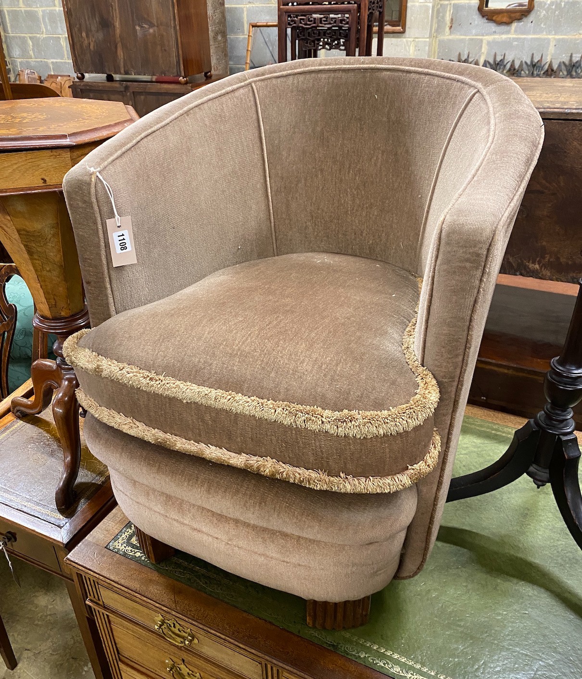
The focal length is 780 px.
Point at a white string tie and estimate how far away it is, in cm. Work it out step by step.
Position in the image: (109, 194)
Edges: (94, 168), (121, 225)
Size in pixels = √((121 - 94)² + (225 - 168)²) = 63 px
True size ≈ 8.7 cm
Distance from the camera = focal length × true size / size in pixels = 780 × 8.7 / 63 = 107.7 cm
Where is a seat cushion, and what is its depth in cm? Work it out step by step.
Position in the image: (275, 372)
Edges: (66, 356), (435, 385)
Size in pixels = √((435 - 66)² + (385 - 356)²) = 370 px
True size ≈ 47.0 cm
Distance from the camera = focal length × true size / size in pixels = 780 × 47.0 / 370 = 99.1 cm
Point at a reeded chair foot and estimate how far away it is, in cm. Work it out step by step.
Position in the image: (338, 614)
Edges: (307, 616), (369, 611)
Size in pixels = √((369 - 307)² + (616 - 611)²) = 62 px
True size ≈ 8.6 cm
Distance from the camera = focal length × true size / size in pixels = 780 × 8.6 / 62 = 108.2 cm
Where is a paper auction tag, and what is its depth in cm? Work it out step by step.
Position in the image: (121, 242)
Edges: (121, 217), (124, 265)
Size in pixels = √((124 - 121)² + (265 - 217)²) = 48 px
True size ≈ 6.8 cm
Distance from the camera = focal length × true size / size in pixels = 780 × 6.8 / 48 = 110.5 cm
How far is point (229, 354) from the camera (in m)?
0.995
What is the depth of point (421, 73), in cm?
123.4
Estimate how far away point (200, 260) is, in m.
1.272
